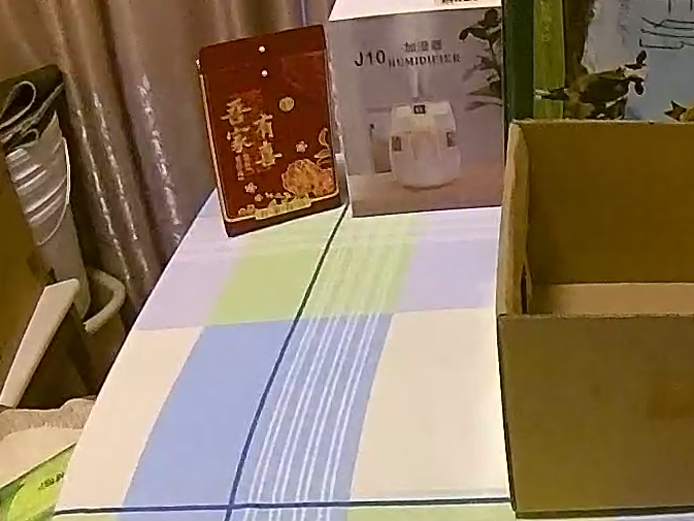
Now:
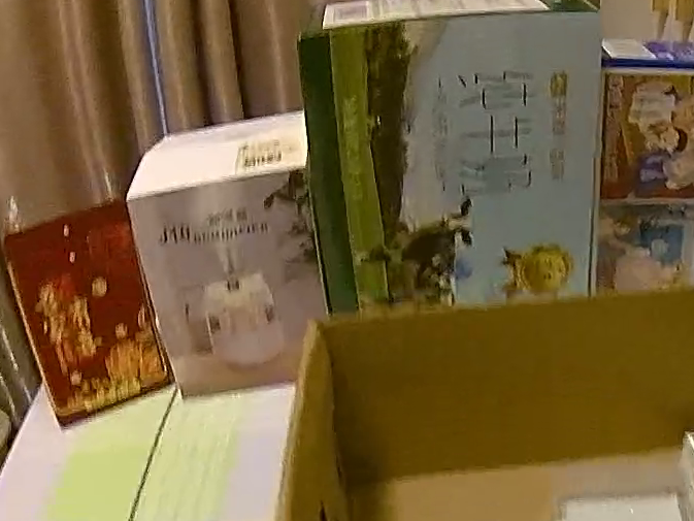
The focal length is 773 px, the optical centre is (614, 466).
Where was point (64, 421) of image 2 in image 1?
[232, 229]
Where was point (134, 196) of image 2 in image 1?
[334, 20]
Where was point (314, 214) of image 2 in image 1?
[503, 50]
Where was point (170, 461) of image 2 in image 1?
[341, 264]
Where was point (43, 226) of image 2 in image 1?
[239, 42]
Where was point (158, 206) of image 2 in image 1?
[356, 31]
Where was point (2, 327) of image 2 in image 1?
[124, 199]
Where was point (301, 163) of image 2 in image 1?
[497, 4]
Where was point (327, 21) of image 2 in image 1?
out of view
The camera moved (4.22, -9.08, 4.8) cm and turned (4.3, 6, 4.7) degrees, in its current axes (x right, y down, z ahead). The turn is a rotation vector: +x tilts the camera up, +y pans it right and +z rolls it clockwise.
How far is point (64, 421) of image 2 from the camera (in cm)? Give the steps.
In image 1: (232, 229)
Lens distortion: too large to triangulate
Depth ≈ 49.7 cm
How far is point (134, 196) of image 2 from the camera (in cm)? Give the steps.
In image 1: (334, 20)
Lens distortion: too large to triangulate
Depth ≈ 41.9 cm
